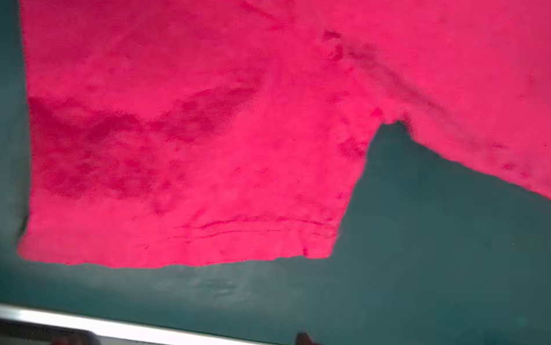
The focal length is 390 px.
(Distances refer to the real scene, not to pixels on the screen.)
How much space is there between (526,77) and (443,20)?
0.085 meters

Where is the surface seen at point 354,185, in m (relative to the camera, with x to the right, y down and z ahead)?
(0.047, 0.007, 0.270)

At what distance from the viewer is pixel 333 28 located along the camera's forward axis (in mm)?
226

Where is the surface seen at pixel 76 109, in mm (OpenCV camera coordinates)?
(-100, -30, 179)

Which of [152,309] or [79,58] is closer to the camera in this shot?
[79,58]

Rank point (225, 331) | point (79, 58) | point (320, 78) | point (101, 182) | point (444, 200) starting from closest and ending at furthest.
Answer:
point (79, 58) < point (101, 182) < point (320, 78) < point (225, 331) < point (444, 200)

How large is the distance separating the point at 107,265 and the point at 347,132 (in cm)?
16.2

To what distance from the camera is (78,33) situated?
0.168 meters

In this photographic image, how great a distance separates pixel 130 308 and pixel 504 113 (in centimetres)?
27.7

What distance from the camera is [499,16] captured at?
0.898 feet

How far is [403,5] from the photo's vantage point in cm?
24.0

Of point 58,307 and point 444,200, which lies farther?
point 444,200

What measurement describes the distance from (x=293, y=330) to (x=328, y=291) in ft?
0.117

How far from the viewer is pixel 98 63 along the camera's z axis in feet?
0.580

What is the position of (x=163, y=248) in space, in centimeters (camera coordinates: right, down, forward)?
(-6.6, 4.2, 22.3)

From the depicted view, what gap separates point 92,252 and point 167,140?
7.3 cm

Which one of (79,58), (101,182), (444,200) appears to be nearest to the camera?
(79,58)

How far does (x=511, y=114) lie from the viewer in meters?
0.308

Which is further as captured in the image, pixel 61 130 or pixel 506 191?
pixel 506 191

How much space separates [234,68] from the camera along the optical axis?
207 millimetres

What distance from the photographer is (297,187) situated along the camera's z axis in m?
0.251

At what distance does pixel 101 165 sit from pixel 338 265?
0.175 metres

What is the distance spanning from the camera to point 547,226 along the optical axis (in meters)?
0.368
